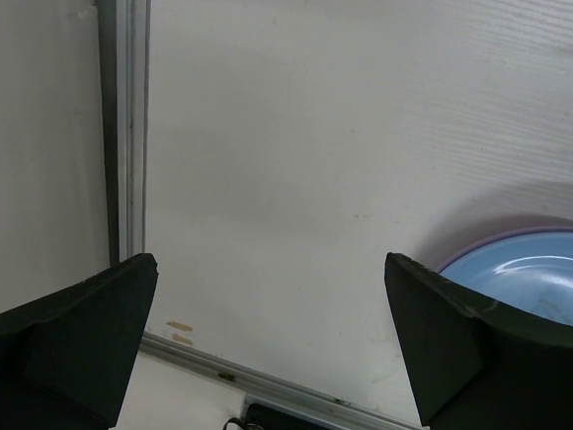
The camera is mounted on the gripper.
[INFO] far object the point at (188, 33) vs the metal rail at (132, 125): The metal rail at (132, 125)
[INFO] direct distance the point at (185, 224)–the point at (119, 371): 0.263 metres
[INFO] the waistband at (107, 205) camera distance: Not found
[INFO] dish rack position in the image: No dish rack visible
